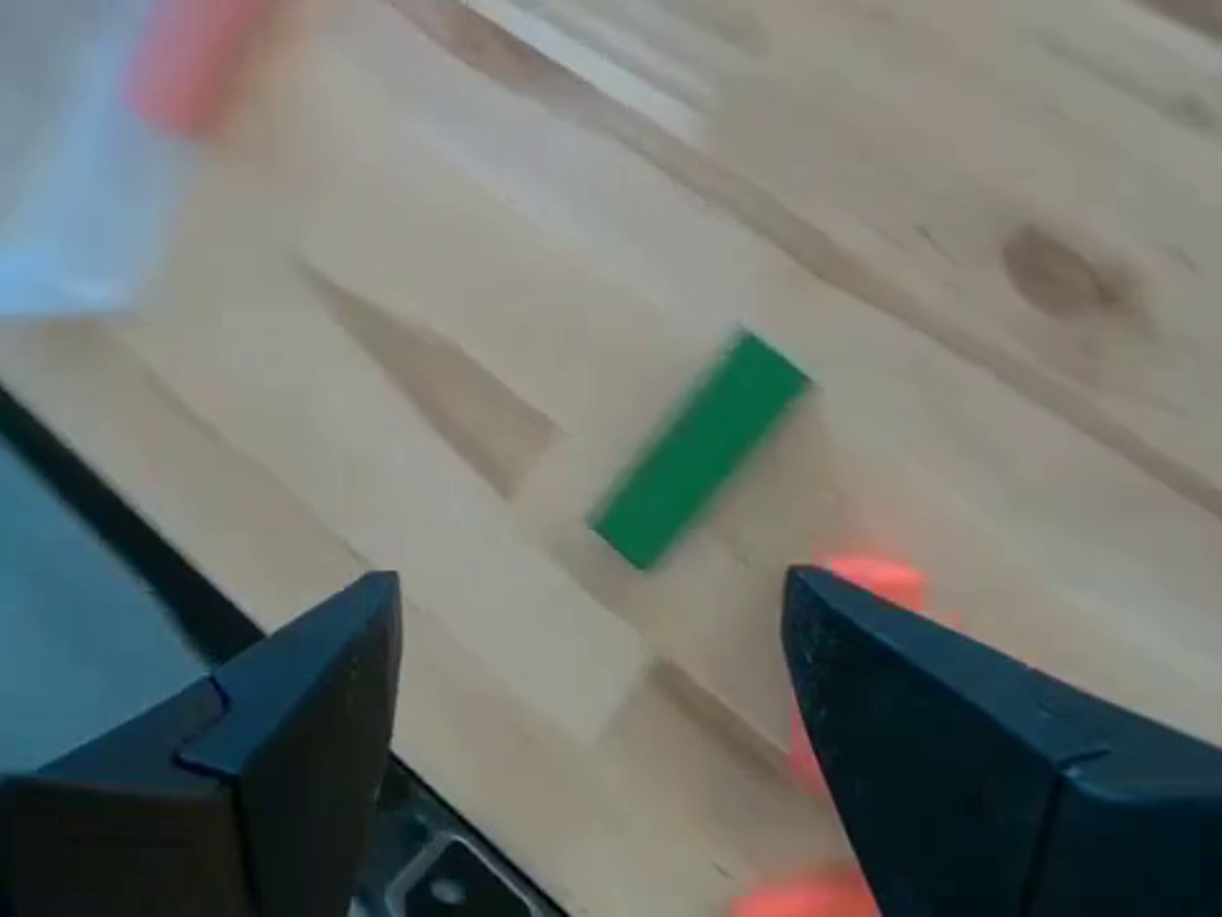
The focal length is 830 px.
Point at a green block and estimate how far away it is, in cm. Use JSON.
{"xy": [742, 398], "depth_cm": 24.0}
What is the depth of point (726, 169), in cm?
25.0
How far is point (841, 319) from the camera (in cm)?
24.2
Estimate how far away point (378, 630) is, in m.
0.09
